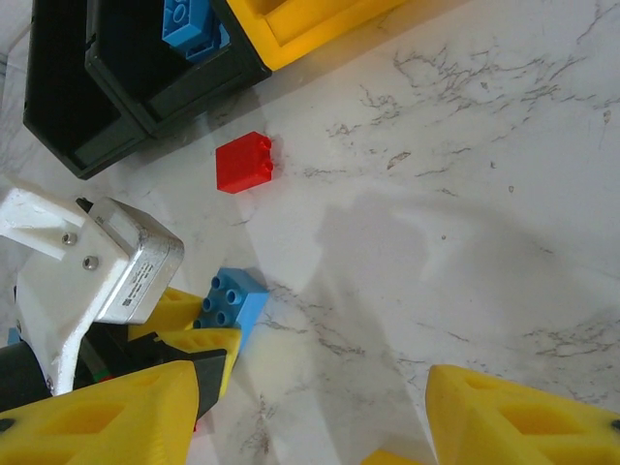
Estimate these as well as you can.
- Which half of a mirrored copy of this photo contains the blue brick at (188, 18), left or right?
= right
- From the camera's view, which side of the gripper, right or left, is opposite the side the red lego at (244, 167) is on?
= right
